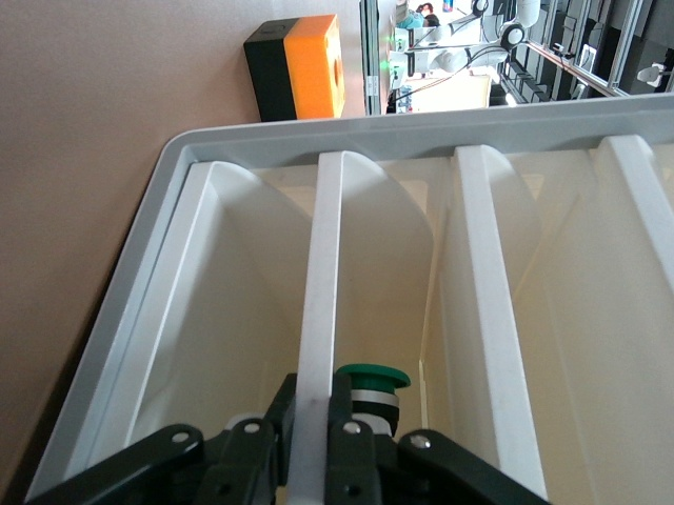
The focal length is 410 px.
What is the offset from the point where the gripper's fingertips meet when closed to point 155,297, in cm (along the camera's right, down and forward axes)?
(-6.6, -4.6, 0.3)

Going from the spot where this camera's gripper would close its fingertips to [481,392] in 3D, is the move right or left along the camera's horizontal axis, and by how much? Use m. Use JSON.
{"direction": "right", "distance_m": 0.059}

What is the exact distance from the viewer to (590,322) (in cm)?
20.3

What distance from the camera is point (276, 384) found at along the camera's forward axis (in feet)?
1.16

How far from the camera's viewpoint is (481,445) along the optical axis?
0.14m

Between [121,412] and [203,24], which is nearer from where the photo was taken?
[121,412]

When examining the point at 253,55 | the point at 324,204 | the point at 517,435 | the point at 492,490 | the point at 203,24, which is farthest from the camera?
the point at 253,55

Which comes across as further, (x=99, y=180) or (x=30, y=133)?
(x=99, y=180)

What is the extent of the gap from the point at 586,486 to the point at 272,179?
0.759ft

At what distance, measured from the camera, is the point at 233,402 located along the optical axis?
254 mm

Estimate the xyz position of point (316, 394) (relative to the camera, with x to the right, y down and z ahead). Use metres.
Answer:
(-0.008, 0.048, 0.141)

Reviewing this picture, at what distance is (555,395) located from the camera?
246mm

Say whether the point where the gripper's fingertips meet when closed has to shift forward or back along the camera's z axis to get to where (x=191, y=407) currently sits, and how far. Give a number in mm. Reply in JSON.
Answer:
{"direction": "forward", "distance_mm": 29}

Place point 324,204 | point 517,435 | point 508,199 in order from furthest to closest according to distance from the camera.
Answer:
point 508,199
point 324,204
point 517,435

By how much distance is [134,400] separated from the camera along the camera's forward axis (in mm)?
144

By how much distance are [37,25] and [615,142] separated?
0.767 feet

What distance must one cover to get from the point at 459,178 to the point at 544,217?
0.266 feet

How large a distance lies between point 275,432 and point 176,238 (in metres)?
0.10

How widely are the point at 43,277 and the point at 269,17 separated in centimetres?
32.5

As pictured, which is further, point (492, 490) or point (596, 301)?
point (596, 301)

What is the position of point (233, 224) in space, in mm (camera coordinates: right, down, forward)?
(-63, -19, 241)

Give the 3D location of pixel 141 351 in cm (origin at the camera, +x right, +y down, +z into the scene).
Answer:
(-7.5, 3.6, 15.4)

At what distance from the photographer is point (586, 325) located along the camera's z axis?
0.680ft

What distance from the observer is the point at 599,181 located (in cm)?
19.2

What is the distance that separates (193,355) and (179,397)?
2.1cm

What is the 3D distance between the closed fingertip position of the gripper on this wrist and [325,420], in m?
0.03

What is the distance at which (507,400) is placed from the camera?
0.426 feet
